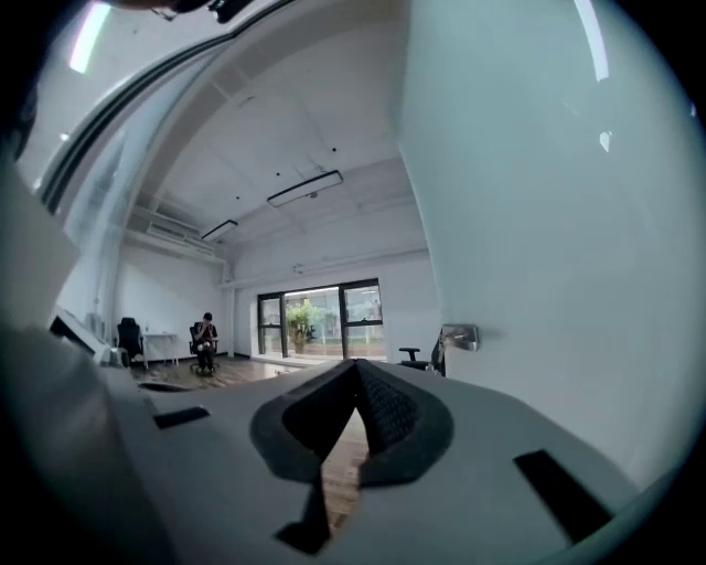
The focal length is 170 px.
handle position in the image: column 458, row 336
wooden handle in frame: false
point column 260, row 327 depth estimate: 4.34 meters
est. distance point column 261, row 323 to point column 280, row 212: 3.12 meters
